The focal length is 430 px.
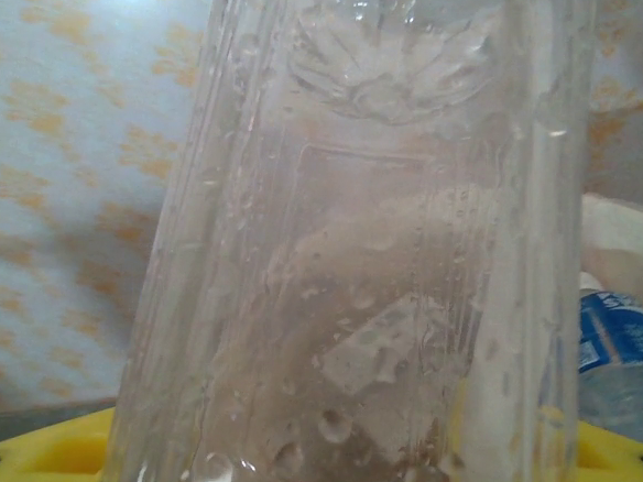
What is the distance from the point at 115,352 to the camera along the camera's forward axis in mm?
567

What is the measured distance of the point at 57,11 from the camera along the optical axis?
0.301 meters

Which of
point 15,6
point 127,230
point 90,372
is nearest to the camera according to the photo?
point 15,6

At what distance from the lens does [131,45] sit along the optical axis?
12.33 inches

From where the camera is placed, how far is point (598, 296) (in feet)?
0.715

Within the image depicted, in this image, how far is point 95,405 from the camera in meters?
0.637

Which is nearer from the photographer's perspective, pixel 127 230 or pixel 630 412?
pixel 630 412

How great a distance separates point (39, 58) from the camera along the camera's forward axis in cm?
32.3

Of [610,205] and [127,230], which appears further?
[127,230]

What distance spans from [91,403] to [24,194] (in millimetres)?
382

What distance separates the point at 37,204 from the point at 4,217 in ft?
0.157

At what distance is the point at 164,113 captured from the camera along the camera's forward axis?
346mm

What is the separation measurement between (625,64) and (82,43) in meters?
0.389

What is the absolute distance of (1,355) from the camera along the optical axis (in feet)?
1.942

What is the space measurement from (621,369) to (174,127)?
0.336 meters

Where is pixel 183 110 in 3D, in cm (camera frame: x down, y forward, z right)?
(-10.4, 34.3, -11.1)

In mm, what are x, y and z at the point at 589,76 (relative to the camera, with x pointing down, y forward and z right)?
(-117, 307, 190)

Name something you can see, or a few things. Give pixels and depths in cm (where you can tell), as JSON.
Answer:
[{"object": "clear bottle", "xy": [364, 261]}, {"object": "blue-labelled bottle", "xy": [618, 329], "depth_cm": 19.6}]
